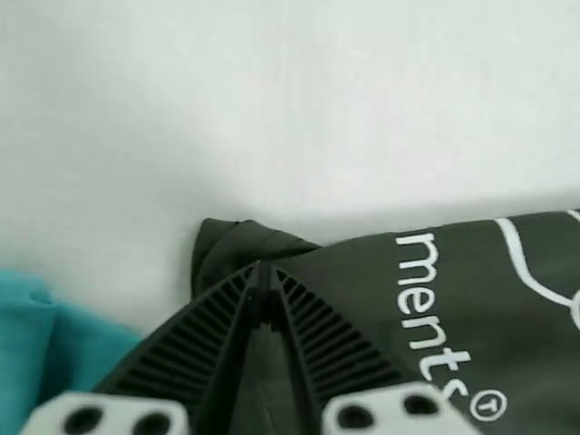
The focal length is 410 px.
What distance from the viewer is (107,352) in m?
0.161

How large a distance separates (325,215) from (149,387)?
9.1 cm

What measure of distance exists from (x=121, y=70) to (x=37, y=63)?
0.104 feet

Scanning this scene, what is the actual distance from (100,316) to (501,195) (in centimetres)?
16.2

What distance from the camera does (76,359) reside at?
0.162m

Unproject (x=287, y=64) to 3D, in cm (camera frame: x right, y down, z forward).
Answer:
(-0.1, -5.4, 14.5)

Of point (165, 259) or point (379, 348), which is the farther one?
point (165, 259)

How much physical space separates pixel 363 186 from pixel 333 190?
11mm

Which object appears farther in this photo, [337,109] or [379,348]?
[337,109]

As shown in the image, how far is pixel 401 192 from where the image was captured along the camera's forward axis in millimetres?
151

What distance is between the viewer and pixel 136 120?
0.499ft

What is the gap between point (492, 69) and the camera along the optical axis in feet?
0.462

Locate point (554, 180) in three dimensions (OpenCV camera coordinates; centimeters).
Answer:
(9.4, -1.3, 14.6)

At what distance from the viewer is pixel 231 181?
0.505 feet

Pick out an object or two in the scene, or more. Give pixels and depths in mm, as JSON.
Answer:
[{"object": "teal shirt", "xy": [45, 317], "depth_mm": 150}]

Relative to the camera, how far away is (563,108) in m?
0.142

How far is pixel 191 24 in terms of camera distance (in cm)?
14.4
